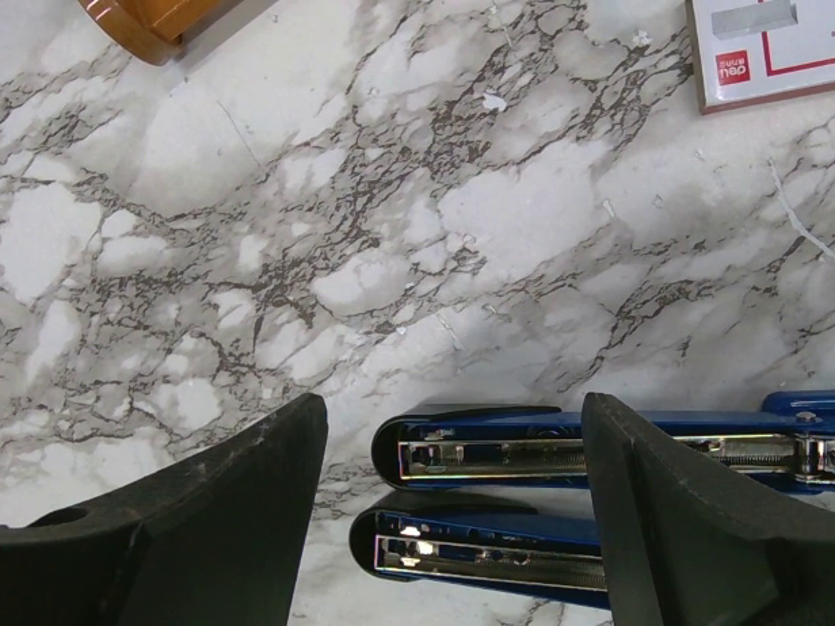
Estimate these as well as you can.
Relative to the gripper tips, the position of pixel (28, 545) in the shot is lower.
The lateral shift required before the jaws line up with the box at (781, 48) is 10cm right.
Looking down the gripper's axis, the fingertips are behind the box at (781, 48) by 11cm.
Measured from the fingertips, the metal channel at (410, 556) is 9cm away.
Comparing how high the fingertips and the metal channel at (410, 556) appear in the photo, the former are higher.
